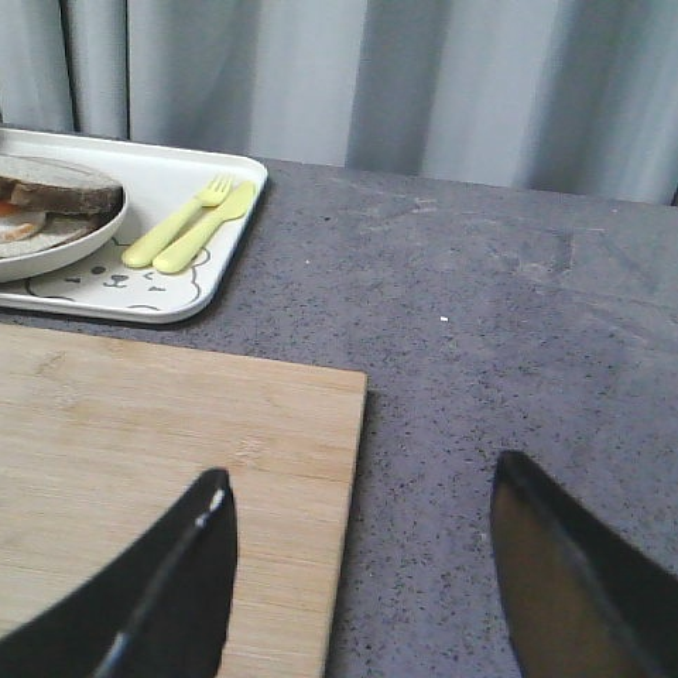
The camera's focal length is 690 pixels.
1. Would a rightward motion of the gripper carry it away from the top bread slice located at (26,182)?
Yes
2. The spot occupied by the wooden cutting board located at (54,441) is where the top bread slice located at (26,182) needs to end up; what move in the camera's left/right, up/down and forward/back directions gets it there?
7.0 cm to the right, 14.9 cm down and 12.1 cm back
